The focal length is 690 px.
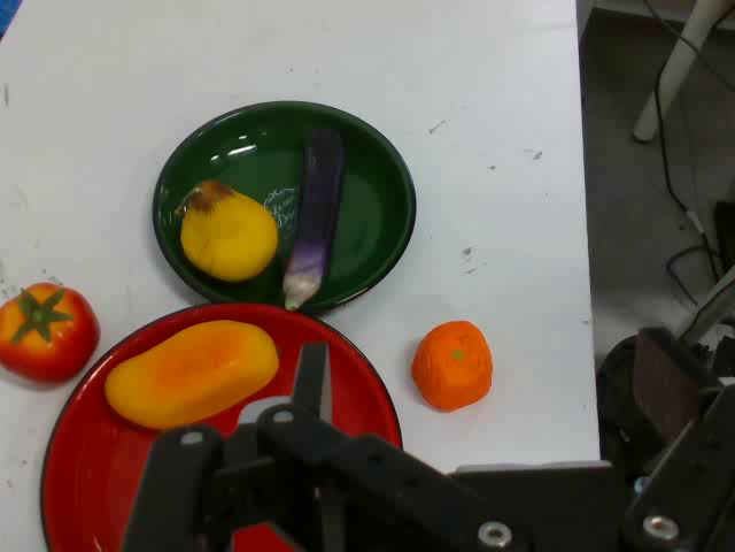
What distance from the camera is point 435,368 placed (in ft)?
1.621

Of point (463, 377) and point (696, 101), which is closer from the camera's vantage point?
point (463, 377)

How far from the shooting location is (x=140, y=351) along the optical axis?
516 millimetres

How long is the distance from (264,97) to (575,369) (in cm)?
39.3

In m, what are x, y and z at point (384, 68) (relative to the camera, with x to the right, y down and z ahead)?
(0.017, -0.214, 0.722)

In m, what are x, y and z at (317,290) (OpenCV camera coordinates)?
(-0.040, 0.012, 0.548)

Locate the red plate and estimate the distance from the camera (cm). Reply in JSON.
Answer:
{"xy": [82, 460], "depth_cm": 47.9}

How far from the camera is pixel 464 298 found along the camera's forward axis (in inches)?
23.02

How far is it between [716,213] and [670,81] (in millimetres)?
282

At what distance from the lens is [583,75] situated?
62.09 inches

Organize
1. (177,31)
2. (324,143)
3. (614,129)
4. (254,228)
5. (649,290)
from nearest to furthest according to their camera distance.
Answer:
(254,228) → (324,143) → (177,31) → (649,290) → (614,129)

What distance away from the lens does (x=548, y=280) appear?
1.966 feet

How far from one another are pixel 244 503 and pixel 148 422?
14.96 inches

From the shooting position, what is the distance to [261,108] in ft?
2.123

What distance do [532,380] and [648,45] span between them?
1.360 metres

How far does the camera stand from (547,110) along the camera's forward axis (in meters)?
0.703

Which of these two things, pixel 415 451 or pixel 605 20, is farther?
pixel 605 20

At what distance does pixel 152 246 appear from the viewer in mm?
597
